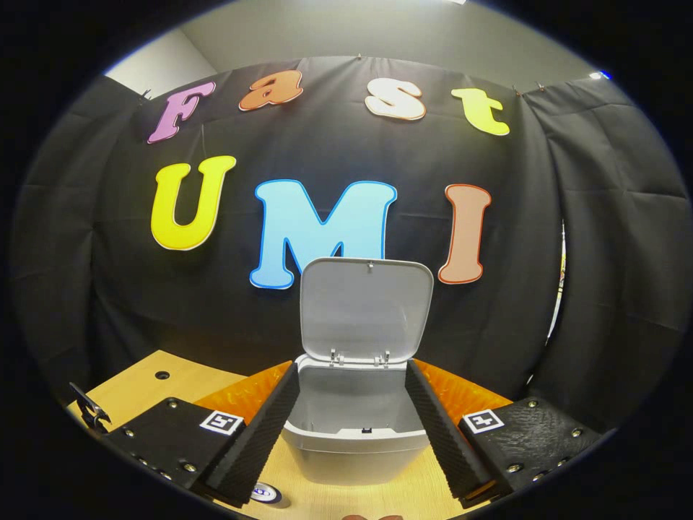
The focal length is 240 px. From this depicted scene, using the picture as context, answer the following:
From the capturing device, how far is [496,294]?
0.544 m

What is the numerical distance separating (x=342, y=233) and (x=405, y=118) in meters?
0.426

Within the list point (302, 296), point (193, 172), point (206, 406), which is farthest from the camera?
point (193, 172)

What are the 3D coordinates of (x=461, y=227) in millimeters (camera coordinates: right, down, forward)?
(291, -94, 526)

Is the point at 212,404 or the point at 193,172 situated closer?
the point at 212,404

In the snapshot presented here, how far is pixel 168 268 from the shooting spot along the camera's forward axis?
529 mm

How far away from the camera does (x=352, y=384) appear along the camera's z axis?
33.2cm

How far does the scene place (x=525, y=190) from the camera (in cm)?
51.0

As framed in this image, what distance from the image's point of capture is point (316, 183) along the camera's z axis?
0.517 meters

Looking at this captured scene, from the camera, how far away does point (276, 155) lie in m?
0.515

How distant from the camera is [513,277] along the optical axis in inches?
21.04

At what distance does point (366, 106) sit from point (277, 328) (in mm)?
735

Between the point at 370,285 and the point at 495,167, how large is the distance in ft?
1.890

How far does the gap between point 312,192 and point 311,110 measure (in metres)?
0.304

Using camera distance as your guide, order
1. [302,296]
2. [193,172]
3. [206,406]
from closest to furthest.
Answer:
[206,406], [302,296], [193,172]

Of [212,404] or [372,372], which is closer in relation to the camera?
[212,404]

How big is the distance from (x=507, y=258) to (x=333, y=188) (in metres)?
0.519

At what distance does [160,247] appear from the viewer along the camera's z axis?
0.521 m

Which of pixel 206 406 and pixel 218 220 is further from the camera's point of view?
pixel 218 220

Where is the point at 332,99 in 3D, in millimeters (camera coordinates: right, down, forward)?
(-45, -538, 519)

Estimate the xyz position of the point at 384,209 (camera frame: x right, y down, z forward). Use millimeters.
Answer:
(86, -132, 509)

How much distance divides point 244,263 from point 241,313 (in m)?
0.149

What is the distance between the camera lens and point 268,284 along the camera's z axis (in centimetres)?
52.3
